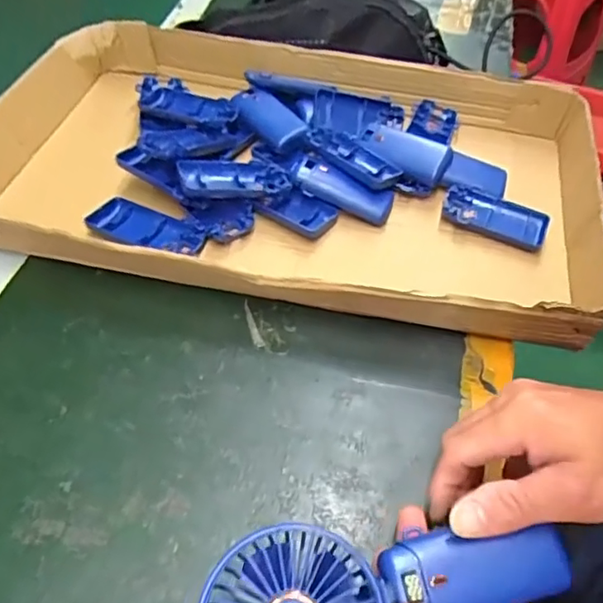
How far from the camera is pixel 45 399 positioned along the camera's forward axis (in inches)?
15.72

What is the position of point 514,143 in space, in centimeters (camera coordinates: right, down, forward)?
(23.2, -17.0, 60.2)

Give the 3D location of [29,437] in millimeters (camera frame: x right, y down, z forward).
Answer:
(-181, 91, 384)

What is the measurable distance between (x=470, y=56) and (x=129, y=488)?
0.713 metres

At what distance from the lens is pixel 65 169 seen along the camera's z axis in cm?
56.7

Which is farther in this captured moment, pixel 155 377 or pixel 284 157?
pixel 284 157

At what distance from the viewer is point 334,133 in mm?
542

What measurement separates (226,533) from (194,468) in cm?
4.8

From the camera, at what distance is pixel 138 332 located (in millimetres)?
428

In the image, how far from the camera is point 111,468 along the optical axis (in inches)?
14.51

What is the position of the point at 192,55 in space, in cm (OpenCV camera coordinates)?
(-11.4, -26.0, 61.6)

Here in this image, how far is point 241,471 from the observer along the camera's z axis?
1.194 ft

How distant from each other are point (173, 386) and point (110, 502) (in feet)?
0.281

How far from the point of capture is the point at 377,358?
0.423 meters

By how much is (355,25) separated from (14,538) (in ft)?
1.807

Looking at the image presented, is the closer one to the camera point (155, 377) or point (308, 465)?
point (308, 465)

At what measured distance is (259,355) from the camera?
418 millimetres

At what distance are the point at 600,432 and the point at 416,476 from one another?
12.9 cm

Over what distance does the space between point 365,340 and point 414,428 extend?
8.3 centimetres

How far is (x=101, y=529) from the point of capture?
34.4 centimetres

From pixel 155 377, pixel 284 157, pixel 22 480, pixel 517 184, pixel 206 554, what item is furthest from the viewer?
pixel 517 184

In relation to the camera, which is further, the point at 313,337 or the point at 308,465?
the point at 313,337

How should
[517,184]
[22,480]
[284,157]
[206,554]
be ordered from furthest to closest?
[517,184] → [284,157] → [22,480] → [206,554]
